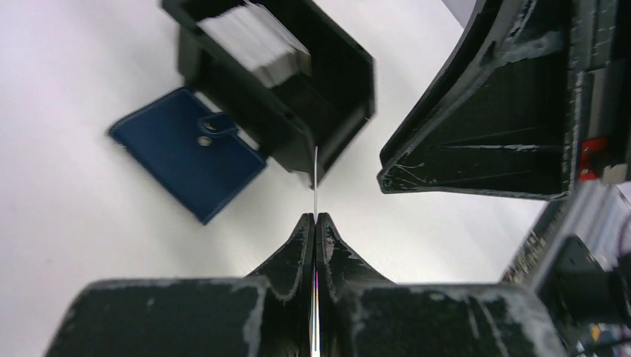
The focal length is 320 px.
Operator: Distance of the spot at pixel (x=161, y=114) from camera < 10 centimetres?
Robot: No
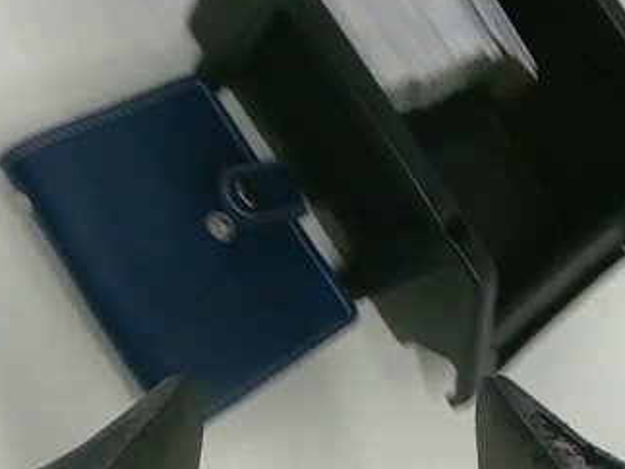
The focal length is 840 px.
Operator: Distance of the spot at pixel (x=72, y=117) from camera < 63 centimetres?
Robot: Yes
